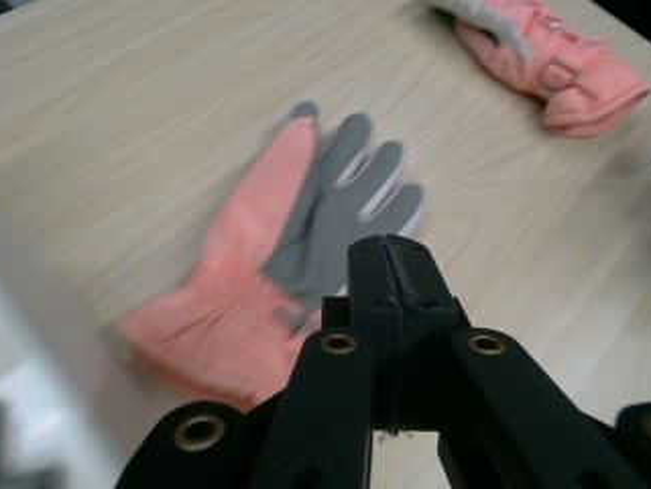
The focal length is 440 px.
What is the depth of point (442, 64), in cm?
39.5
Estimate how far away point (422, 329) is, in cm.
8.3
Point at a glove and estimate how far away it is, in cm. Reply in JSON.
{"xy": [214, 335], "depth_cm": 24.2}
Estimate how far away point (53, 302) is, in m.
0.26
